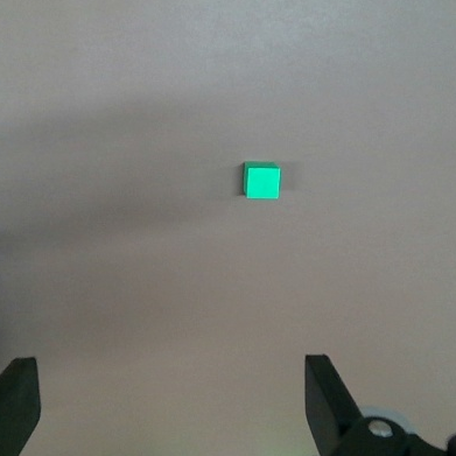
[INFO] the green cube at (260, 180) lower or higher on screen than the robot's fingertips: higher
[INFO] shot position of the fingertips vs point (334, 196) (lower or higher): lower
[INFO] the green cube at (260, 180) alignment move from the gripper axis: right 8cm and up 4cm
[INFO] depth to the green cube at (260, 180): 50cm
